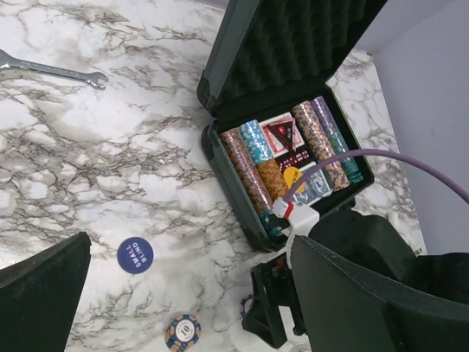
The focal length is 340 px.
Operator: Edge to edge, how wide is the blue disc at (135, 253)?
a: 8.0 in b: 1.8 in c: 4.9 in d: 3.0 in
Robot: b
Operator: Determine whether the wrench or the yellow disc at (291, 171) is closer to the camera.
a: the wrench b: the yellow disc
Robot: a
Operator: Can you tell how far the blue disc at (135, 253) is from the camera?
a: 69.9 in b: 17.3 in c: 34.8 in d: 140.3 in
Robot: b
